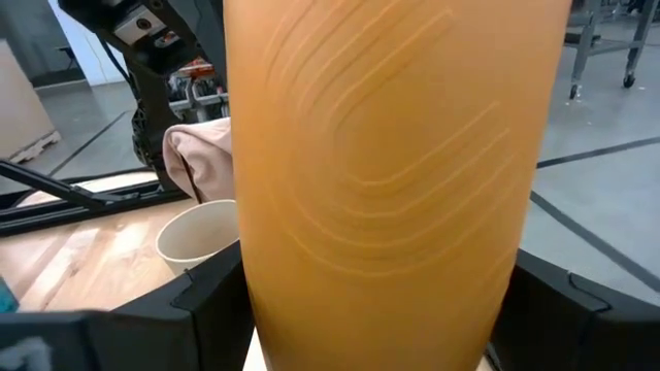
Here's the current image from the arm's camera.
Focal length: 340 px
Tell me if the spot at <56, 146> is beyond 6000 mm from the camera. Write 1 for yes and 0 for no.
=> 0
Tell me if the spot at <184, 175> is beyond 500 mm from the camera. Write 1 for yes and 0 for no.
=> 0
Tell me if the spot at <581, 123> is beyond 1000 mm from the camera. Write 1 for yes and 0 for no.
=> 1
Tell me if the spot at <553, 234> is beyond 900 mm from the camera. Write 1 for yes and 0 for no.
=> 1
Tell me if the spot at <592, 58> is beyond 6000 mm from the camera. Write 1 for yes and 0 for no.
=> 0
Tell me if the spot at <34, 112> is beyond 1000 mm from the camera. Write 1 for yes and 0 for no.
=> 1
